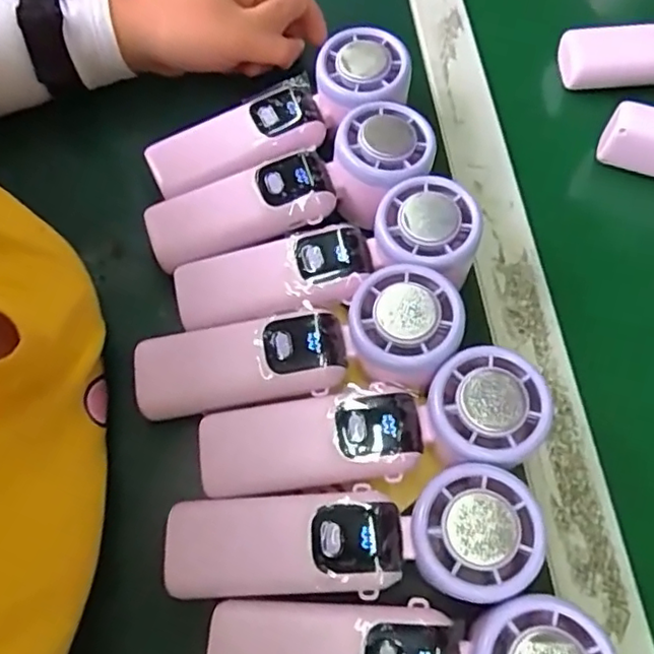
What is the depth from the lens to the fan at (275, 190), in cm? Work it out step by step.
Opposite edges: (159, 265), (433, 133)
Real size across the line of sight ≈ 17.6 cm
Apparent size = √((433 − 159)² + (265 − 133)²) = 304 px
Focal length ≈ 630 px
Distance = focal length × real size ÷ apparent size = 630 × 17.6 ÷ 304 = 36.5 cm
